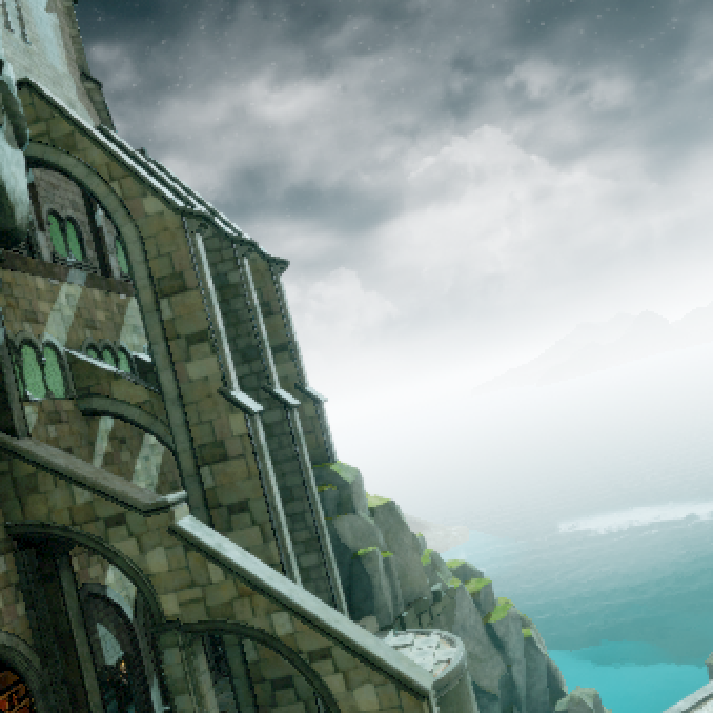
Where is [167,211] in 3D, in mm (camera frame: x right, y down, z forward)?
(-5850, -4473, 21200)

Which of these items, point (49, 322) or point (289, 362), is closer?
point (49, 322)

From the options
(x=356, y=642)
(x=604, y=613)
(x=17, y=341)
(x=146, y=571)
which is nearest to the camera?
(x=356, y=642)

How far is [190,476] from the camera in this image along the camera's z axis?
68.0ft

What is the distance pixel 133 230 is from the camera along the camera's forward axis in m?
21.3

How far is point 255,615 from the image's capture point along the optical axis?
52.3 ft

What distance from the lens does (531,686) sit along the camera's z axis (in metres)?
32.6

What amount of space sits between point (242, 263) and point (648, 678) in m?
40.6

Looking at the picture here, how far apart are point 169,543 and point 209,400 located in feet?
17.8

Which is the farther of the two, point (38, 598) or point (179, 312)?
point (179, 312)

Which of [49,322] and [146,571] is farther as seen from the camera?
[49,322]

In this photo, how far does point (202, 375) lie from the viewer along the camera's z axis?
821 inches

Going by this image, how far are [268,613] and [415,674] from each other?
3.72 meters

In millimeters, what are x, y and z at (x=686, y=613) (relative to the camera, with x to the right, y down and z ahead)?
(30565, 23788, 60845)

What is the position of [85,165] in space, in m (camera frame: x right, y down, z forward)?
(-8.57, -6.03, 21.73)

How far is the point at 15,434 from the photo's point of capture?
57.4 feet

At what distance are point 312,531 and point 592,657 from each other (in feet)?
138

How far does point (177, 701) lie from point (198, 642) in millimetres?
1365

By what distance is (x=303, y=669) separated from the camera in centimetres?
1575

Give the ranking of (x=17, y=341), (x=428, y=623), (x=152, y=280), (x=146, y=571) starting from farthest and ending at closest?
(x=428, y=623) → (x=152, y=280) → (x=17, y=341) → (x=146, y=571)

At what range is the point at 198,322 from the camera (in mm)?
20917

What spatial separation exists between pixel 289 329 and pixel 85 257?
28.1 feet

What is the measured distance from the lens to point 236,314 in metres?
25.1
